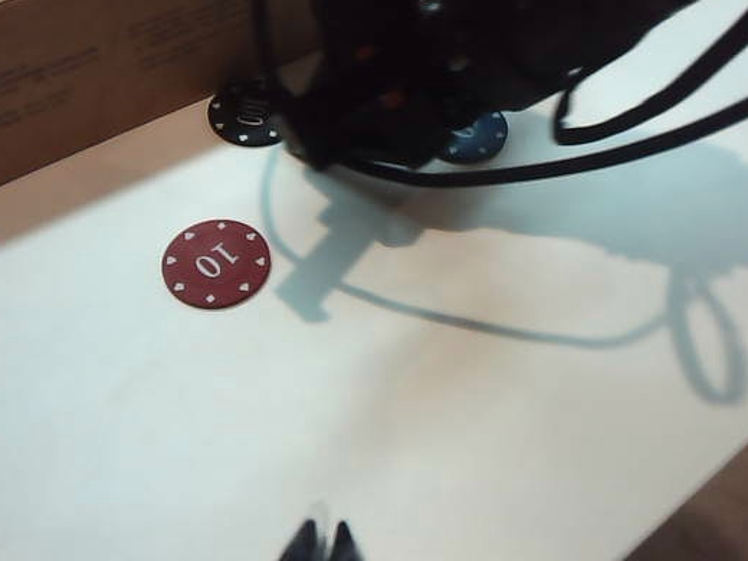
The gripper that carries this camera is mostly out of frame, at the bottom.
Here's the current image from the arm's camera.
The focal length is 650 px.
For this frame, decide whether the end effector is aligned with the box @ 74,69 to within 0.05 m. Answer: No.
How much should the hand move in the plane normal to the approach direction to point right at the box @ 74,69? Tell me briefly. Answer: The gripper should go 10.7 cm left and 3.2 cm up.
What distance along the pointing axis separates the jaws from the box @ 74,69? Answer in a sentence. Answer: Projected onto the approach axis, the distance from the fingertips to the box @ 74,69 comes to 18.4 cm.
